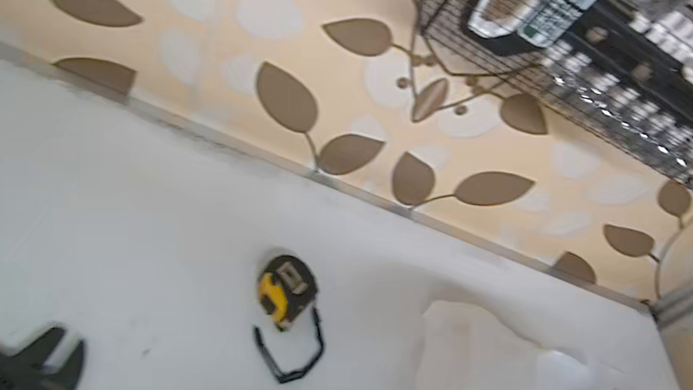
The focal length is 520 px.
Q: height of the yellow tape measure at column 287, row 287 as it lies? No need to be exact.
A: approximately 36 mm
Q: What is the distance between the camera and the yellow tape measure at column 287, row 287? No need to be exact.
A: approximately 568 mm
